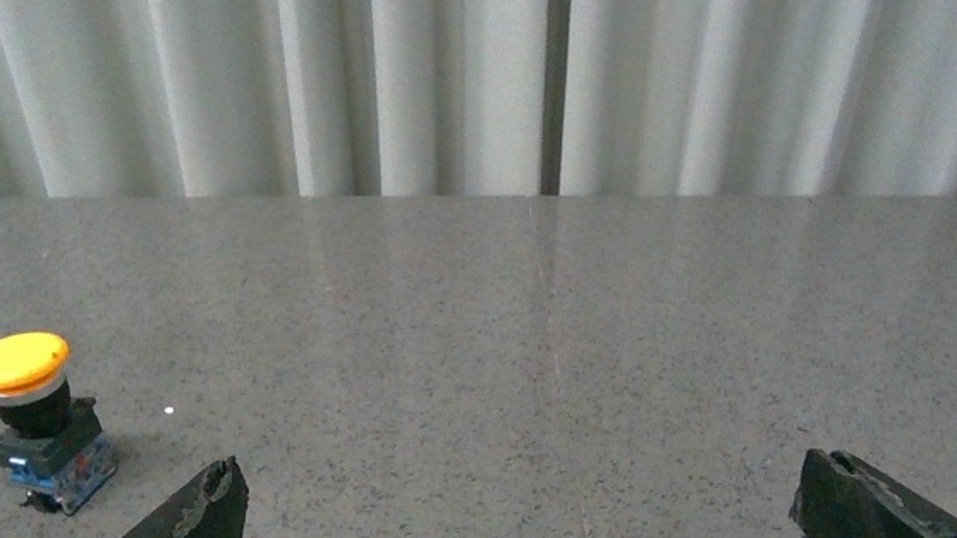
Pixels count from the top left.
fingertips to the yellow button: 0.27 m.
